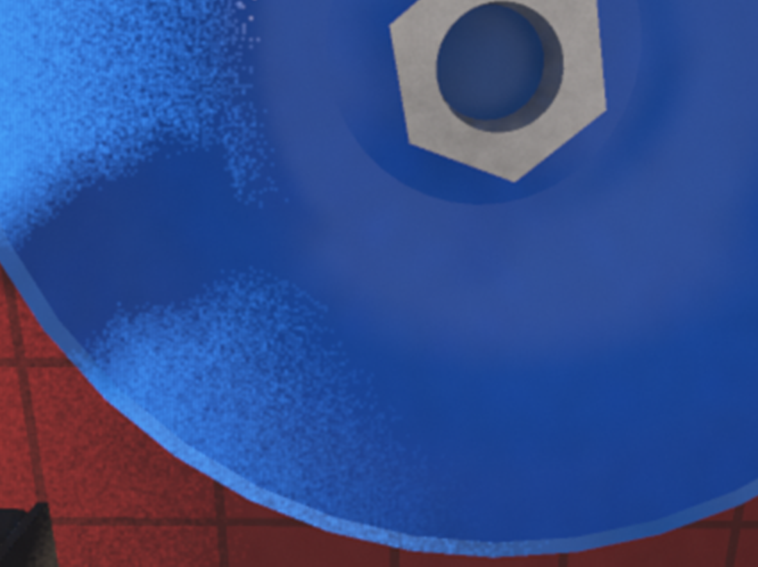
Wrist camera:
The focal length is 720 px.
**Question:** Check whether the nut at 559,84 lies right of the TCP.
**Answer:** yes

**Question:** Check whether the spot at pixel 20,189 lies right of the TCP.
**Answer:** no

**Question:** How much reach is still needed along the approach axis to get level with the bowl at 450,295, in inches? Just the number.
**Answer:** 2.8

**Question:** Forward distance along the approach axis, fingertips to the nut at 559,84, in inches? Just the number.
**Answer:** 2.4

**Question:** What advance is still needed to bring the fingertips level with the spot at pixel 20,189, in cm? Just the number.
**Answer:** 2.6

